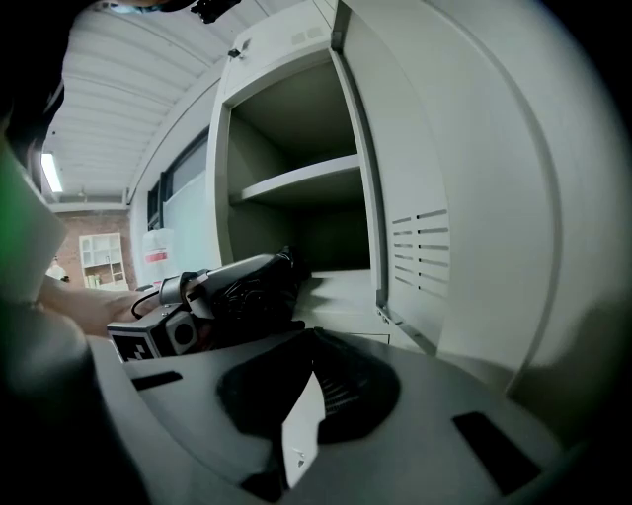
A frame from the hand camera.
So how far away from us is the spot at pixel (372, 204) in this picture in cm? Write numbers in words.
fifteen centimetres
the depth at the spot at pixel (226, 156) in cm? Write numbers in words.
twenty-three centimetres
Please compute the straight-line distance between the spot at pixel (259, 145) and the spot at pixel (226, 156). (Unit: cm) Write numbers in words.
fifteen centimetres
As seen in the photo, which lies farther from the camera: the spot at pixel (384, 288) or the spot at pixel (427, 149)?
the spot at pixel (384, 288)
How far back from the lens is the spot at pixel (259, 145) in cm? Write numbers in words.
thirty-four centimetres
